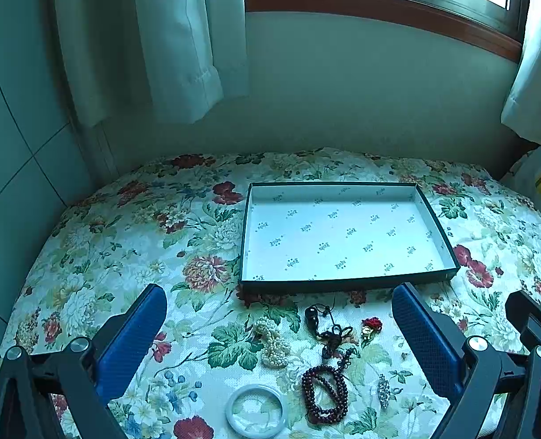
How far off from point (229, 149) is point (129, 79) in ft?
1.08

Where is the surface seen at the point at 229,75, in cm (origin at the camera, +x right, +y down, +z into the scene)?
(-8.6, -29.8, 50.4)

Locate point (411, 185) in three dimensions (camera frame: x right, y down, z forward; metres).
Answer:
(0.278, -0.067, 0.487)

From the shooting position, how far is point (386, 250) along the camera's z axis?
0.41 m

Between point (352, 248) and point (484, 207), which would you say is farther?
point (484, 207)

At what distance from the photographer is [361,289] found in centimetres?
36.6

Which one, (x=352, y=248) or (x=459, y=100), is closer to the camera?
(x=352, y=248)

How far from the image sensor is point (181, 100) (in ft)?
1.42

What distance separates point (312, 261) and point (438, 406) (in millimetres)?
283

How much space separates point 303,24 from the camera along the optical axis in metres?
0.50

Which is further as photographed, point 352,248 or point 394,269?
point 352,248

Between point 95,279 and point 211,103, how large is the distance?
38.2 centimetres

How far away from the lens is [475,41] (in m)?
0.45

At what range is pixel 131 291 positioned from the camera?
0.37 meters

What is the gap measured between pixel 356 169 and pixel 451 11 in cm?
56.7

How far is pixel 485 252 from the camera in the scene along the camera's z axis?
1.290 feet

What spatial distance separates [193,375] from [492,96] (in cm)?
98.4

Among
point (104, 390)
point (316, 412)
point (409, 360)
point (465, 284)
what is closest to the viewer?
point (104, 390)

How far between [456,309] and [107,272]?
0.56 m

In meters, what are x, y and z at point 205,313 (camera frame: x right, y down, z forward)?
(-0.089, 0.128, 0.350)

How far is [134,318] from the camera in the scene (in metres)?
0.09

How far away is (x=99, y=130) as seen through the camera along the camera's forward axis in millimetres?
672

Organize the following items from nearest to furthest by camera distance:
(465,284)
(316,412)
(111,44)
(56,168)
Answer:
1. (316,412)
2. (465,284)
3. (111,44)
4. (56,168)
